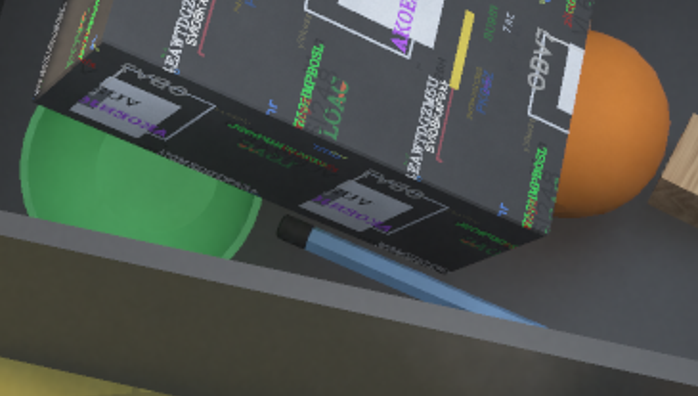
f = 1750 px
Work out how far point <33, 132> is from the camera's viewpoint. A rough figure will do. Use a full sentence.
Answer: The depth of point <33, 132> is 67 cm.
Straight-line distance, the pencil seen at <387, 270> to point <540, 16>? A rough figure will do. Use a full sentence.
Answer: The distance of the pencil seen at <387, 270> from point <540, 16> is about 13 cm.
Tell me the distance from the camera to the pencil seen at <387, 270>. A rough figure will do. Use a full sentence.
Answer: The pencil seen at <387, 270> lies at roughly 68 cm from the camera.
Let me know the depth of point <628, 138>. A rough figure will do. Use a full sentence.
Answer: Point <628, 138> has a depth from the camera of 64 cm.
Which has more distance from the camera: point <605, 6> or point <475, 41>? Use a full sentence.
Answer: Of point <475, 41> and point <605, 6>, the camera is farther from point <605, 6>.
How far from the camera would you say point <239, 2> is? A rough figure will do. Use a full sentence.
Answer: Point <239, 2> sits 54 cm from the camera.
In this picture, how far from the camera is point <540, 16>? A rough figure will do. Use a full sentence.
Answer: The distance from the camera to point <540, 16> is 60 cm.
